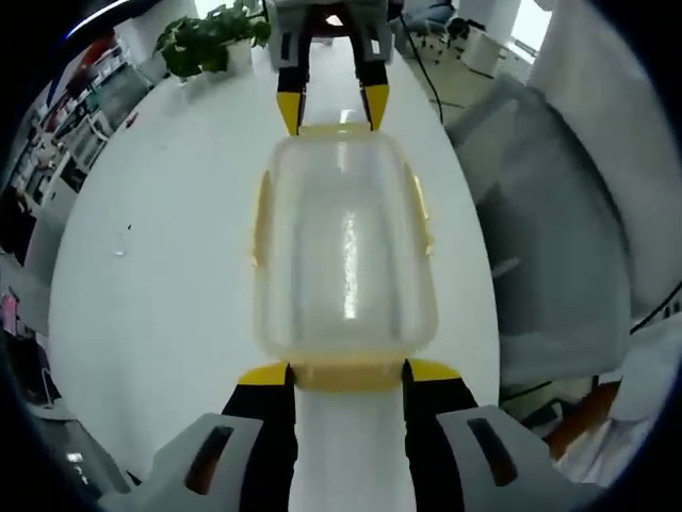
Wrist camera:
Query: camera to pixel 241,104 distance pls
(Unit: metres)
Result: The camera is separated from pixel 241,104 by 0.388 m.
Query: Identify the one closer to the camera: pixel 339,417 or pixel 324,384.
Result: Of pixel 339,417 and pixel 324,384, the camera is closer to pixel 324,384.
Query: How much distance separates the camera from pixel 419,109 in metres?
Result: The estimated depth of pixel 419,109 from the camera is 0.372 m.
